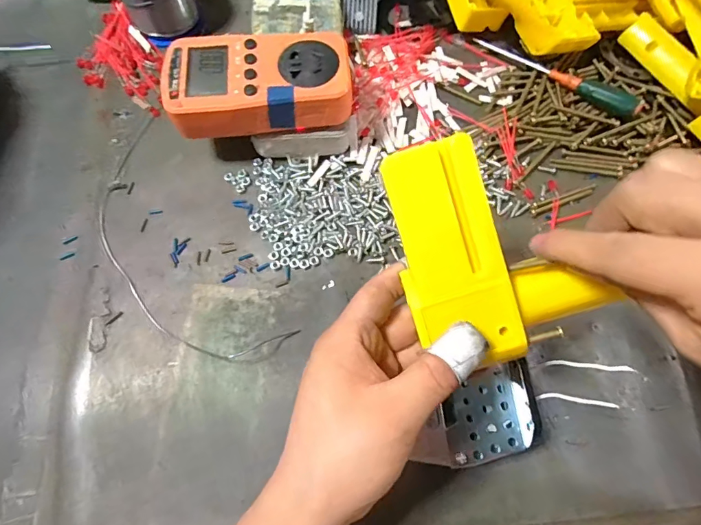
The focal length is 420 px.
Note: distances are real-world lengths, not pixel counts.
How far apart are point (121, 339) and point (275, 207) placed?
0.462ft

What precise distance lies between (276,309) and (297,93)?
149 mm

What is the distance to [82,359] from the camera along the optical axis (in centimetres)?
28.0

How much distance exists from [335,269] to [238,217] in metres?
0.09

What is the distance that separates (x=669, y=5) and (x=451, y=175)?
13.17 inches

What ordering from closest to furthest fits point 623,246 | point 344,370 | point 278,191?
point 623,246 < point 344,370 < point 278,191

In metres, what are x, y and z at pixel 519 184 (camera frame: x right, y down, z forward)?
(0.134, -0.062, 0.338)

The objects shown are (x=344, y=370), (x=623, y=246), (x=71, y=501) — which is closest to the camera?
(x=623, y=246)

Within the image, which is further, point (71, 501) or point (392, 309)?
point (71, 501)

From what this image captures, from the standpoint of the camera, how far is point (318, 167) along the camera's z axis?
337 mm

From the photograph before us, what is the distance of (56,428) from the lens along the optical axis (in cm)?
26.4

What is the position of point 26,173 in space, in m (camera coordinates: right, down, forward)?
(-0.256, -0.070, 0.335)

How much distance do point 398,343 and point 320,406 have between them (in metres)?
0.06

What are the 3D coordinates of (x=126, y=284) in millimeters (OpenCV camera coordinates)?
(-159, 16, 301)

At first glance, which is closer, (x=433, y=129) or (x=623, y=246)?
(x=623, y=246)

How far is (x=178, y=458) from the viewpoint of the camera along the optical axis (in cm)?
26.2

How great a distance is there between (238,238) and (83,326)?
0.392 feet

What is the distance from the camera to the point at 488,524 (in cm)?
26.0

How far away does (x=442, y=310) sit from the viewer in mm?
198

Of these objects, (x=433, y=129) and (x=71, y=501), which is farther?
(x=433, y=129)

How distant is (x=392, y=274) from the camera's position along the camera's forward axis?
218 millimetres

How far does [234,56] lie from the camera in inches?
11.57

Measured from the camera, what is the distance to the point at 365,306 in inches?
8.02
